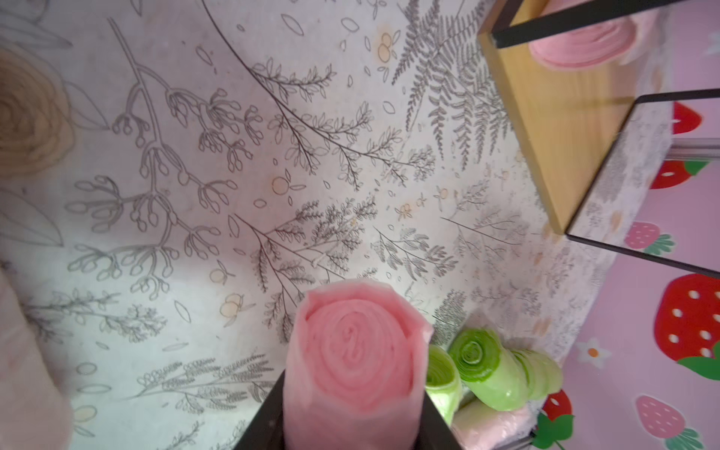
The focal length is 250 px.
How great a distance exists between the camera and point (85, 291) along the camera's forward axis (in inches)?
4.04

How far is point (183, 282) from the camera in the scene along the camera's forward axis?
0.120m

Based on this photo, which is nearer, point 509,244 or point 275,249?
point 275,249

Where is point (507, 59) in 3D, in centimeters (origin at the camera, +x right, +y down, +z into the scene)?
(11.0, -11.5, 17.7)

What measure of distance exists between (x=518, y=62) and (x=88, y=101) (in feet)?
0.812

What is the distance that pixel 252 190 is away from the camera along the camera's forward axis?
4.92 inches

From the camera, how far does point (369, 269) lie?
179 millimetres

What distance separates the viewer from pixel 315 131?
133mm

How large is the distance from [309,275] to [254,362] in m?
0.059

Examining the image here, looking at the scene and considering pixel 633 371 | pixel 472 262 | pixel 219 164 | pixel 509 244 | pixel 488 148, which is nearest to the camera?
pixel 219 164

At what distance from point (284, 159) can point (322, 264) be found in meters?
0.064

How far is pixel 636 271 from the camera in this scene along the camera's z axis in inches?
21.77

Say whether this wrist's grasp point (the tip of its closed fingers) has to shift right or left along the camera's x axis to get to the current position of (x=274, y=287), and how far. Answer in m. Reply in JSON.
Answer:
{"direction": "left", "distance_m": 0.045}

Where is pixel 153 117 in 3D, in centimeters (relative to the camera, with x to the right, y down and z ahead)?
(-7.8, -4.3, 9.9)

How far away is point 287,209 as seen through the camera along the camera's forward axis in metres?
0.137

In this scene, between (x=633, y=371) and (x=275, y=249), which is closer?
(x=275, y=249)

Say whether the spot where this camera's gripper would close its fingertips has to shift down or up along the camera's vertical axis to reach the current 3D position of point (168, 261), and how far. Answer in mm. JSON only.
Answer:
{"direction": "up", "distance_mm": 38}

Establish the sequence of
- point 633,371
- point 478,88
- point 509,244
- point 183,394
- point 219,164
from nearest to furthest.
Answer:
1. point 219,164
2. point 183,394
3. point 478,88
4. point 509,244
5. point 633,371

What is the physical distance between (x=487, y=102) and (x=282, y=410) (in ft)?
0.747

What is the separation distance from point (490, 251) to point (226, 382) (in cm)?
25.3

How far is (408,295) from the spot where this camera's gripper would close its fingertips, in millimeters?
125

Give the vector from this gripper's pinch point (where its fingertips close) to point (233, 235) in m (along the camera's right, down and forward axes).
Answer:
(-0.059, -0.049, 0.031)

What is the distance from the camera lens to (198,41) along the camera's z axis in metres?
0.100

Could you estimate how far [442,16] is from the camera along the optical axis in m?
0.154

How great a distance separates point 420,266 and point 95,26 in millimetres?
210

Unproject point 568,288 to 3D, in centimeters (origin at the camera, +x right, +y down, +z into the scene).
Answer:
(37.1, 8.7, 42.8)
